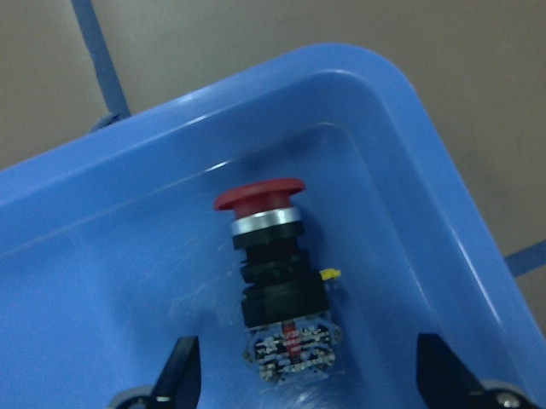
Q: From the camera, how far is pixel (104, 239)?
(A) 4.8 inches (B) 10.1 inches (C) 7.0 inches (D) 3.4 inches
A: (C) 7.0 inches
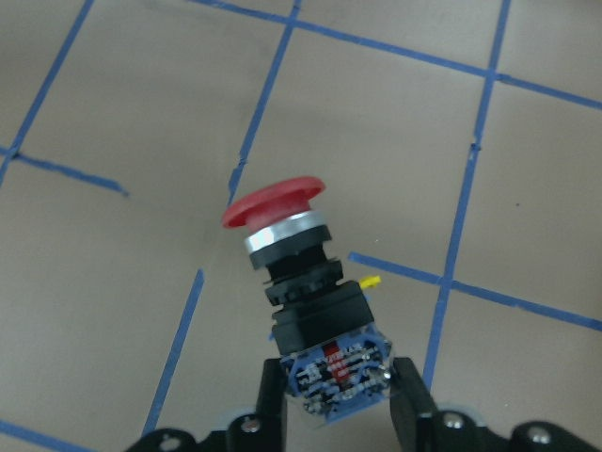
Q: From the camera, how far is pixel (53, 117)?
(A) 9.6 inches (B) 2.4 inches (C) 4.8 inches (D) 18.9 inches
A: (D) 18.9 inches
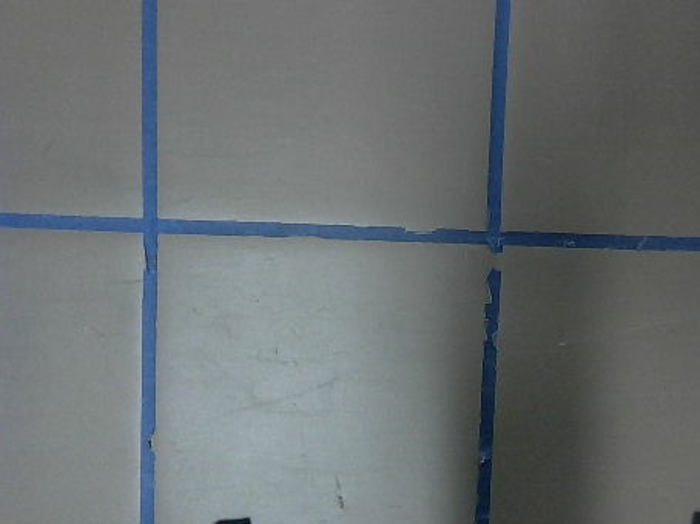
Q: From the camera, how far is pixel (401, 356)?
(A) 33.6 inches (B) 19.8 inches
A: (B) 19.8 inches
